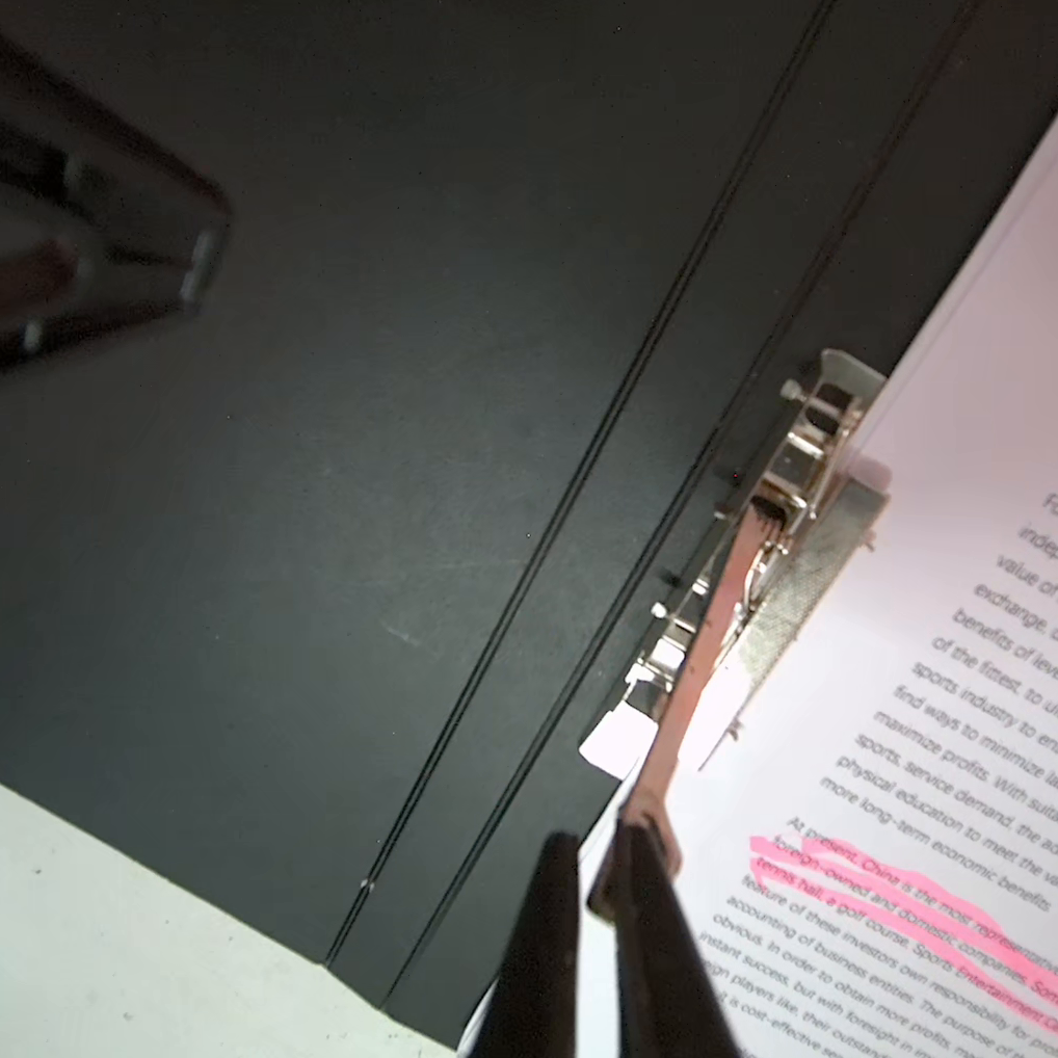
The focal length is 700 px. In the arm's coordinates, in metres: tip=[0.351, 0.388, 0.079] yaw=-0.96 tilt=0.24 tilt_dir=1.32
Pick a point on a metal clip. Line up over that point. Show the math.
Metal clip: at (800, 507)
Spot straight below the gripper: (629, 632)
Error right in the image ~ 0.034 m
Error up in the image ~ 0.029 m
Image right, in the arm's axes = (cos(yaw), sin(yaw)) = (cos(-0.96), sin(-0.96)) = (0.574, -0.819)
Image up, in the arm's axes = (-sin(yaw), cos(yaw)) = (0.819, 0.574)
Move = error right * image right + error up * image up = 0.034 * (0.574, -0.819) + 0.029 * (0.819, 0.574) = (0.043, -0.011) m
New position = tip + move = (0.351, 0.388) + (0.043, -0.011) = (0.394, 0.377) m
Distance to move = sqrt(0.043**2 + (-0.011)**2) = 0.044 m
Lined up before moving (within 0.02 m)? 0.044 >= 0.02, so no
